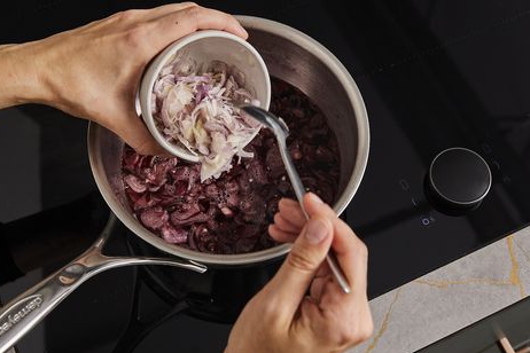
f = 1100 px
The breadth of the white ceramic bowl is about 8.5 cm.
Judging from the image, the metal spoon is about 13.0 cm long.
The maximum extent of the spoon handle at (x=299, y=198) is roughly 9.9 cm.
